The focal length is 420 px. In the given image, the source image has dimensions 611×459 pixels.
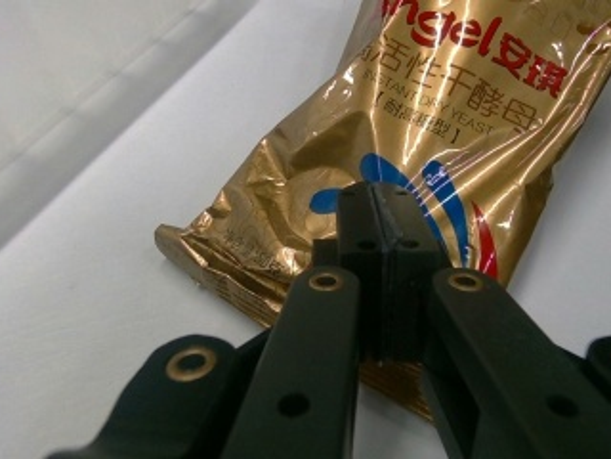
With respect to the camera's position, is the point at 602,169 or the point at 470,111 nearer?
the point at 470,111

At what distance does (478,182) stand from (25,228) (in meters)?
0.14

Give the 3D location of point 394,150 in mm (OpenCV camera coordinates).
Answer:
(24, -22, 111)

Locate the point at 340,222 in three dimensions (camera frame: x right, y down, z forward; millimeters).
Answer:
(8, -1, 91)

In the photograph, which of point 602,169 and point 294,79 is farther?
point 294,79

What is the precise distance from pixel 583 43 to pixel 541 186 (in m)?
0.05

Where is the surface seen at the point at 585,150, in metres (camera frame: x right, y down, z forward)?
(0.105, -0.030, 0.145)

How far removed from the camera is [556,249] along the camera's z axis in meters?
0.12

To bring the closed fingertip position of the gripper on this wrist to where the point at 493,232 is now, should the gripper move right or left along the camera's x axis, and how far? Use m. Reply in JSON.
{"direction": "right", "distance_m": 0.028}

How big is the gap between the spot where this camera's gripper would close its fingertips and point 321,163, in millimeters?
26

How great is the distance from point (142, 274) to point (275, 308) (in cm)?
5.0

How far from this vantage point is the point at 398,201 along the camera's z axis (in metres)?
0.10

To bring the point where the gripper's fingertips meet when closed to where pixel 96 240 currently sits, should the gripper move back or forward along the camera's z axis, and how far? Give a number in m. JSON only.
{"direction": "forward", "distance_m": 0.025}

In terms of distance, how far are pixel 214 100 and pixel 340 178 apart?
0.260ft

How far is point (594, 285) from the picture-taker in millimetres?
117

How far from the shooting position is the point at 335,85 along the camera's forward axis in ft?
0.40

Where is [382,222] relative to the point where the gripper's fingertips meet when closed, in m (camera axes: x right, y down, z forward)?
(-0.003, -0.004, -0.020)

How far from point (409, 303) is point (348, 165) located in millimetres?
48

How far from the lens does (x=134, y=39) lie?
6.90 inches

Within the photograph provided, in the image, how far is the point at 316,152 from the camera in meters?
0.12

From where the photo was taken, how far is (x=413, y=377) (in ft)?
0.30

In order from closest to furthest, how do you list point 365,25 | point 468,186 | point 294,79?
point 468,186 → point 365,25 → point 294,79

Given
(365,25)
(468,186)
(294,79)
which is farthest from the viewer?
(294,79)

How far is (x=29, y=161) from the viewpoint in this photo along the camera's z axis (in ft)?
0.50

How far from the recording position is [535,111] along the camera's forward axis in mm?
111

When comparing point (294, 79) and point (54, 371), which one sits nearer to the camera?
point (54, 371)

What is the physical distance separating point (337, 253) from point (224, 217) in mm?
38
